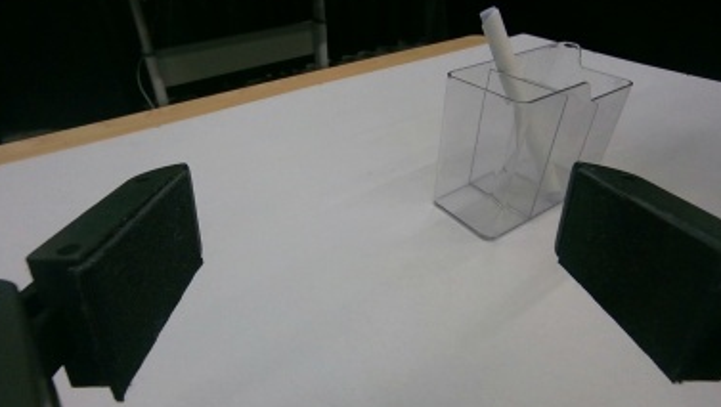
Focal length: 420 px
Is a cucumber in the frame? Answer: no
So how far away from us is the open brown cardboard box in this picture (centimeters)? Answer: not in this picture
